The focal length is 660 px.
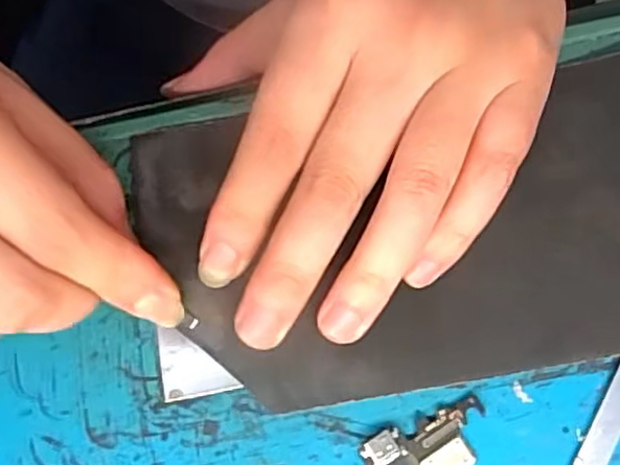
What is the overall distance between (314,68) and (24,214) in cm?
8.1

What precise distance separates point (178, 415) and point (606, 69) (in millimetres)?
175

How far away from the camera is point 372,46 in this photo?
0.185 meters

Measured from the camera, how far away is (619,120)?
20.3cm

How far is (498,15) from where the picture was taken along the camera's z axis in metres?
0.191

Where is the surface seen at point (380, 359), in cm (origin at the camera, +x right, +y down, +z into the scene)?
(2.3, 3.9, 19.9)

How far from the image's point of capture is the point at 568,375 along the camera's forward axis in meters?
0.191

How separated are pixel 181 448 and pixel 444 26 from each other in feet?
0.473

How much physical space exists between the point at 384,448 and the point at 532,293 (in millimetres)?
66

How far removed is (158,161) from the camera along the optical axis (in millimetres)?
224

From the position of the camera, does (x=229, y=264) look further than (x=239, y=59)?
No

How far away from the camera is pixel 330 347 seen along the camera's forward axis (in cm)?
20.2

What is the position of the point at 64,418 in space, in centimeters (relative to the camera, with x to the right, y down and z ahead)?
(-7.1, 5.7, 21.0)

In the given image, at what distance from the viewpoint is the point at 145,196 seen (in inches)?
8.76

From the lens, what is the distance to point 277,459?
0.199 metres

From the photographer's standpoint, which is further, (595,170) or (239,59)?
(239,59)

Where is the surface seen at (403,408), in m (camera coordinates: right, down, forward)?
(0.029, 0.054, 0.196)

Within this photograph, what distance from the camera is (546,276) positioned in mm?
199

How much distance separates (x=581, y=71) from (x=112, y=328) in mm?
171
